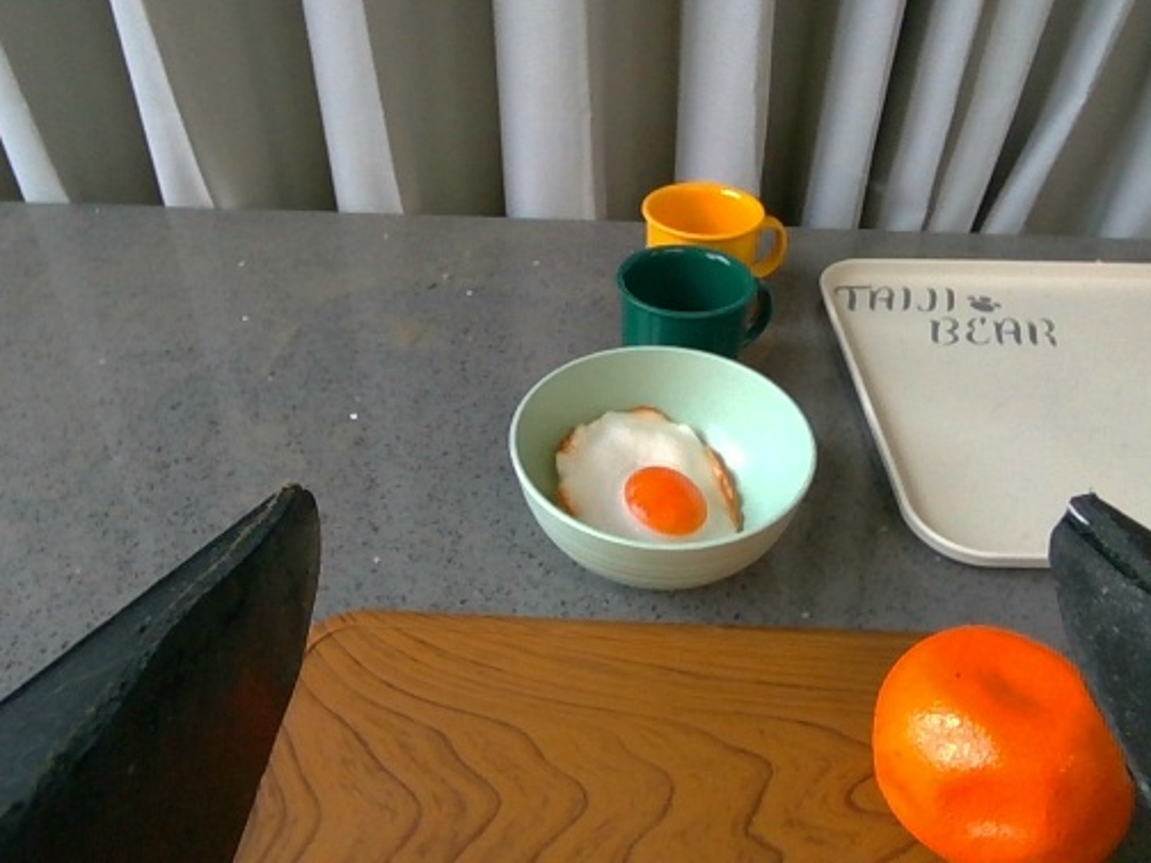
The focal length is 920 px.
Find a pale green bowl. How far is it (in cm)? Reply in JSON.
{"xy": [747, 417], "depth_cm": 43.4}
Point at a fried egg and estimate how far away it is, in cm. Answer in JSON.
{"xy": [639, 474], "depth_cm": 41.0}
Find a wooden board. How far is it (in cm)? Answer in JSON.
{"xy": [442, 735], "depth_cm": 32.0}
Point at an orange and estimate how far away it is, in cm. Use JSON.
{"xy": [996, 754], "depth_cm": 25.9}
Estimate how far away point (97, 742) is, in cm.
6.3
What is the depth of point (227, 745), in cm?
8.1
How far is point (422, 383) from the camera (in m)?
0.515
